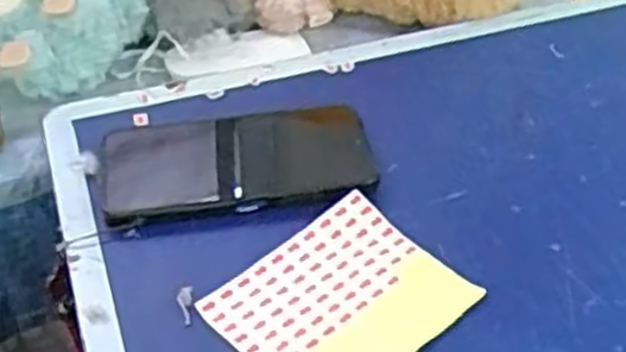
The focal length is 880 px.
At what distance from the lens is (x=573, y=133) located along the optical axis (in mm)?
587

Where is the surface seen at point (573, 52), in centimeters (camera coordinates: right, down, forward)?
(19.2, -9.1, 64.6)

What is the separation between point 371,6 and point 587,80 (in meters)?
0.179

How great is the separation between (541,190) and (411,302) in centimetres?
12.4

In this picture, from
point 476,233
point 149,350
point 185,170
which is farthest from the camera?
point 185,170

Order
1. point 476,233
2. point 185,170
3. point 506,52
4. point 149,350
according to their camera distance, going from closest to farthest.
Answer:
point 149,350, point 476,233, point 185,170, point 506,52

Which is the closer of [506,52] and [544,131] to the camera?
[544,131]

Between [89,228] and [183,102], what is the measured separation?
0.130m

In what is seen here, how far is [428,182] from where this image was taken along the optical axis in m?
0.543

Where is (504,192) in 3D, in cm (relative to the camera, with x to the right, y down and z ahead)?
(11.7, 1.0, 54.3)

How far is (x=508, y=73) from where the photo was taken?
2.045 feet

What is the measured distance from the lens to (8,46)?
61.0 centimetres

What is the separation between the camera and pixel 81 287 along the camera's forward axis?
1.581 ft

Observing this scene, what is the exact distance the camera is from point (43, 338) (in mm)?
680

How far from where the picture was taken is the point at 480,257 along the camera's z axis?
49.8cm

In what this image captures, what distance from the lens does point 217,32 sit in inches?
26.83

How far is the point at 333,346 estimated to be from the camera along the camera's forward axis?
457 mm

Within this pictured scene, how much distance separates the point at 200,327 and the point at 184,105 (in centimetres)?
18.4

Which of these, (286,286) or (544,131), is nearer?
(286,286)

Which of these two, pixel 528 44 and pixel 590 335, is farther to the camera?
pixel 528 44

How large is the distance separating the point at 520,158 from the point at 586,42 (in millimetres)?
145

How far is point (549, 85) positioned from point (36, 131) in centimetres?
35.7

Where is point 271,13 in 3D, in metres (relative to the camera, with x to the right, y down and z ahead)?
(-0.033, -0.128, 0.692)
